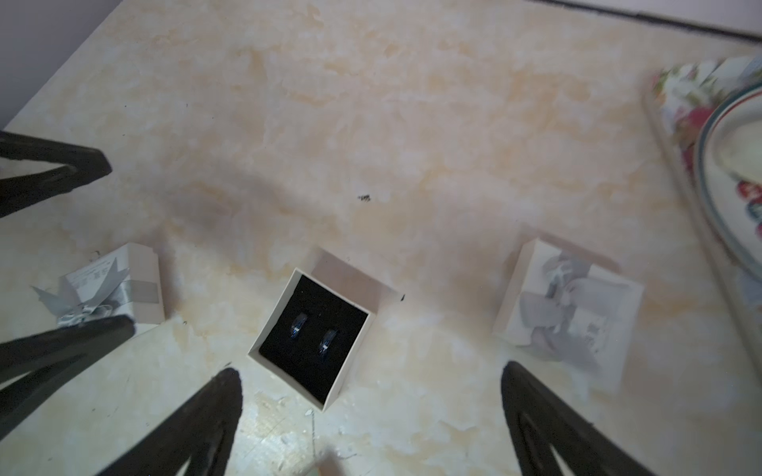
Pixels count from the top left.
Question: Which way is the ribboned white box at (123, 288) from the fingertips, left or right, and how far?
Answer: Roughly 0.219 m left.

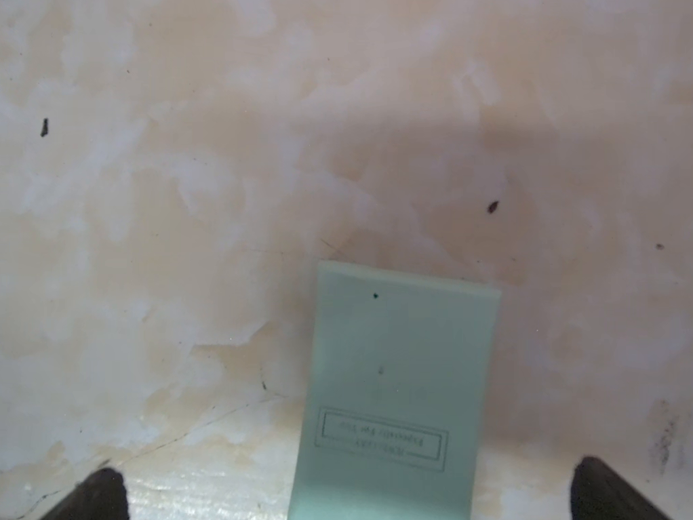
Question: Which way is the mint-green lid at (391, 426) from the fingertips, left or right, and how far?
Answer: Roughly 0.011 m right.

